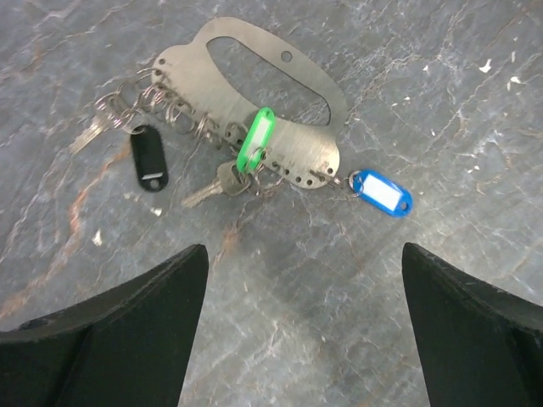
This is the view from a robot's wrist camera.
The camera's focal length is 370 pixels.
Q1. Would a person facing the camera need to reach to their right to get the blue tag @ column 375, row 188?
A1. no

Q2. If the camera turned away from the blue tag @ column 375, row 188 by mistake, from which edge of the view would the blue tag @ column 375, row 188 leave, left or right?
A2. right

